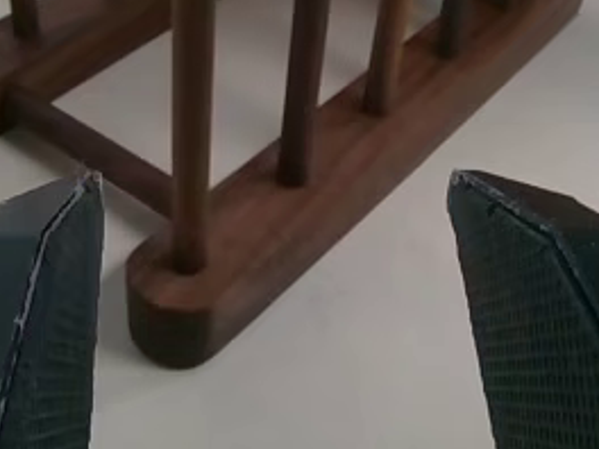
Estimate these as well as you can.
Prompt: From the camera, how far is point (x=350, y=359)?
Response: Around 7.8 inches

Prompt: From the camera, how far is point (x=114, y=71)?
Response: Around 10.3 inches

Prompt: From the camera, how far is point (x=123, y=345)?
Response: Around 7.7 inches

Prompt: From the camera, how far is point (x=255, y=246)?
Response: Around 7.6 inches

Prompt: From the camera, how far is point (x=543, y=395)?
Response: Around 3.3 inches

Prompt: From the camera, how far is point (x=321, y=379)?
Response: Around 7.6 inches

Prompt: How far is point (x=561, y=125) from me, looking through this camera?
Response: Around 10.3 inches

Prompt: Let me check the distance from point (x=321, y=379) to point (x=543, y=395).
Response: Around 4.4 inches

